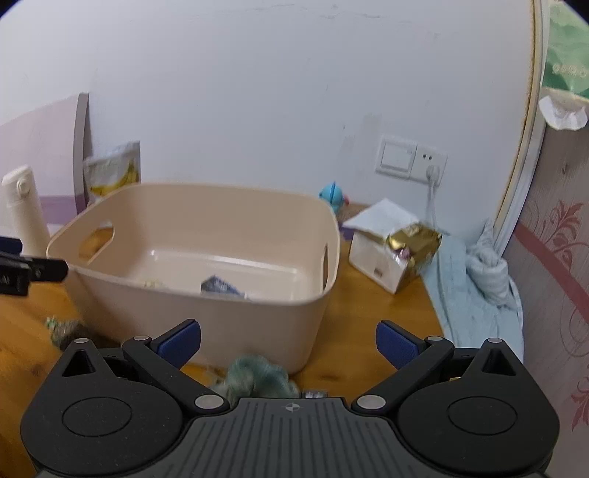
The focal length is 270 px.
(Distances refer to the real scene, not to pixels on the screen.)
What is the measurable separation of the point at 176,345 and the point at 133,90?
70.6 cm

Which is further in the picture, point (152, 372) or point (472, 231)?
point (472, 231)

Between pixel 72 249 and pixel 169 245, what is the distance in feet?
0.546

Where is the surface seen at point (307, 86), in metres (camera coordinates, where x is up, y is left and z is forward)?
(0.368, -0.029, 0.504)

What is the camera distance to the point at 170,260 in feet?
1.275

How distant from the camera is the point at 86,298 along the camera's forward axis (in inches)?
8.01

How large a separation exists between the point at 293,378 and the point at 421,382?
21.4cm

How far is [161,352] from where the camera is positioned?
3.52 inches

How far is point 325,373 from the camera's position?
266mm

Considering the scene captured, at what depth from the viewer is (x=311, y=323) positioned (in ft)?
0.675

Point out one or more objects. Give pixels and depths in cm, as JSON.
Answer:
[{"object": "pale blue cloth", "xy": [482, 290], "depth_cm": 48.4}, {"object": "basket", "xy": [258, 305], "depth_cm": 17.9}, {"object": "blue figurine", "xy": [333, 195], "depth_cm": 53.5}]

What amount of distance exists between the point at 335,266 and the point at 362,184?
1.501 ft

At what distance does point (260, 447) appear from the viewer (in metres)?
0.043

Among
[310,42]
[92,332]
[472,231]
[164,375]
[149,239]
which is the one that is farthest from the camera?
[472,231]

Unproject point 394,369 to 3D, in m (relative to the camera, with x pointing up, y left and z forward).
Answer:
(-0.123, -0.111, 0.273)

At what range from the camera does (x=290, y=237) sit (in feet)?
1.223

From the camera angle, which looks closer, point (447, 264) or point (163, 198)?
point (163, 198)

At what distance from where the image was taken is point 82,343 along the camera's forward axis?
71 millimetres
